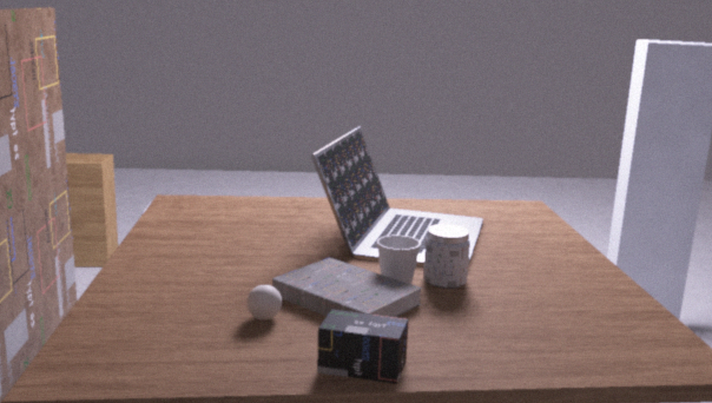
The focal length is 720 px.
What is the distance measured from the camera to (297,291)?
48.75 inches

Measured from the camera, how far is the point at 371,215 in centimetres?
165.0

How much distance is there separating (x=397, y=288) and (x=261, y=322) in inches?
9.50

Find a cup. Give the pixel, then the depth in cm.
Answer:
(399, 258), 129.6 cm

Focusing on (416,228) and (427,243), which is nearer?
(427,243)

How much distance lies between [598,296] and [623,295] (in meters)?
0.052

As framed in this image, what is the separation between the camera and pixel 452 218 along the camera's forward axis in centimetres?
173.1

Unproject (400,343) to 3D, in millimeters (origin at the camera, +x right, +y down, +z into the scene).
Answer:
(61, 195, 982)

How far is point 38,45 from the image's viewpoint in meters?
1.665

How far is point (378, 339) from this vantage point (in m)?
0.982

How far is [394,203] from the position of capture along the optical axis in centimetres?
189.1

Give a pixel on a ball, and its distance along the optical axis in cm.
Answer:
[264,302], 115.4 cm

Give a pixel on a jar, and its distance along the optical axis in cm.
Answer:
[447, 256], 130.9 cm

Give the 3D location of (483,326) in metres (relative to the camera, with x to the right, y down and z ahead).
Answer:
(0.212, 0.209, 1.176)

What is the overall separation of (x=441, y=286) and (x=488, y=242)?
1.038ft

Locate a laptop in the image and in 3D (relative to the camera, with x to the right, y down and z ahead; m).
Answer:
[369,202], at (0.032, 0.002, 1.662)

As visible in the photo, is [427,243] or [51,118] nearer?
[427,243]

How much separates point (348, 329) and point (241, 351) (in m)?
0.182

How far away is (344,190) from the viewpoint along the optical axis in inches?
60.37

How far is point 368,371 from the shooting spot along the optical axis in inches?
39.31
